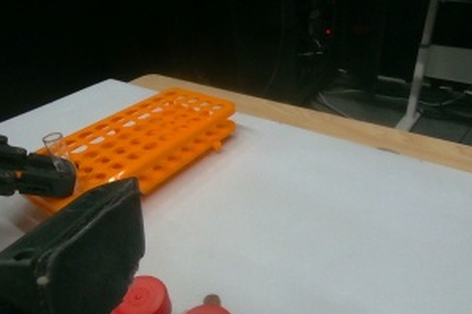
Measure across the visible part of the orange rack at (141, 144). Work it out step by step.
True span: about 24.2 cm
Edge pixels: (32, 199), (232, 105)
Span in the image = sqrt((232 - 32)^2 + (199 - 105)^2) = 221 px
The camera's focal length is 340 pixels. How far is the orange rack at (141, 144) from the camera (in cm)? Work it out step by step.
Depth = focal length * true span / span in the image = 340 * 24.2 / 221 = 37.2 cm
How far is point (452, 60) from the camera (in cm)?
153.2
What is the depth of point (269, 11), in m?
1.488
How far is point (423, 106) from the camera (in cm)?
187.9
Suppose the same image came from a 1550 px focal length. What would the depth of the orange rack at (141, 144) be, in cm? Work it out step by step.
Depth = focal length * true span / span in the image = 1550 * 24.2 / 221 = 169.7 cm
